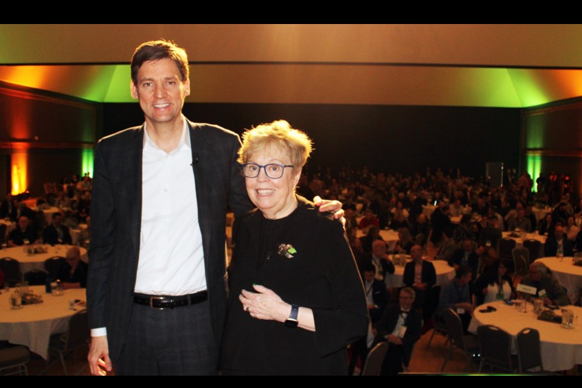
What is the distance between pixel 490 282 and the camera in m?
6.91

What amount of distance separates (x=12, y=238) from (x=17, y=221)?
1.33 meters

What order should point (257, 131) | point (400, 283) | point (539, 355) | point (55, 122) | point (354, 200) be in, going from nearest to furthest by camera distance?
1. point (257, 131)
2. point (539, 355)
3. point (400, 283)
4. point (354, 200)
5. point (55, 122)

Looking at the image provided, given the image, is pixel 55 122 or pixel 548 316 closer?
pixel 548 316

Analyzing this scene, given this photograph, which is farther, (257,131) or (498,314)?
(498,314)

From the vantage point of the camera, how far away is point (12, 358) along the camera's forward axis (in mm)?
5338

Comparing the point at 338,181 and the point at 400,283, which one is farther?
the point at 338,181

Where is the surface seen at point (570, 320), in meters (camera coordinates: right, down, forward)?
(2.87, 1.30, 5.78)

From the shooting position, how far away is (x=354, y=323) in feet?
5.57

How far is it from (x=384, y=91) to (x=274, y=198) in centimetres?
2097

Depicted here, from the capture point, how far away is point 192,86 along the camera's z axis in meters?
21.8

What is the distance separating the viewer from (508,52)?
891 cm

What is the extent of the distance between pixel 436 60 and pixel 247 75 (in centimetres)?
1377

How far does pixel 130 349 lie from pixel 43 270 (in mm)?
6080

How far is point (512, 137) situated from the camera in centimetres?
2367

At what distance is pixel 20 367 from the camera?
582 cm

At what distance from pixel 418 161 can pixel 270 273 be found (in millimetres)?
23062

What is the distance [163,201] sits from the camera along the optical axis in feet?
6.28

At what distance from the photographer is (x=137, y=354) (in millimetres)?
1904

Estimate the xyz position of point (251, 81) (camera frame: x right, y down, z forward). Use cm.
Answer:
(-153, -440, 2187)

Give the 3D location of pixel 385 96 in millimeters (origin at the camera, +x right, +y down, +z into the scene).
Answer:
(3709, -3847, 22169)

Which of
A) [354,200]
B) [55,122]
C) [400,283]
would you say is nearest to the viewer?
[400,283]

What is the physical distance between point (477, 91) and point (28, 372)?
2045 centimetres
